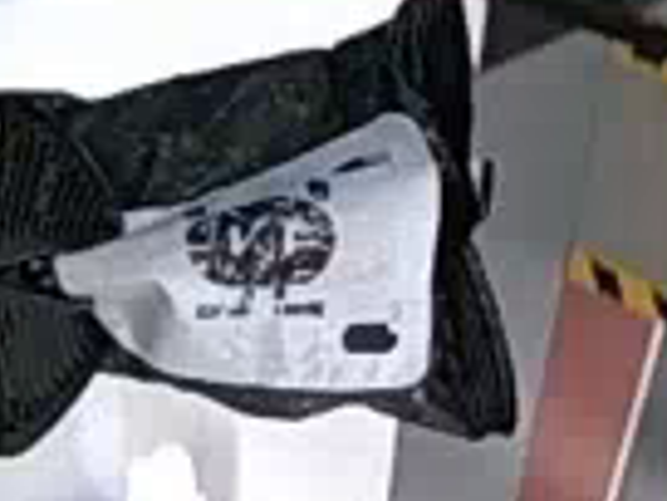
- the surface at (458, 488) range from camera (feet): 9
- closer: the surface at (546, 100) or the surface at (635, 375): surface at (546, 100)
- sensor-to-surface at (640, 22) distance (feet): 5
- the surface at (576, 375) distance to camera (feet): 11
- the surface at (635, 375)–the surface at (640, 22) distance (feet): 8
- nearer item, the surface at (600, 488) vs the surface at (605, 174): surface at (605, 174)
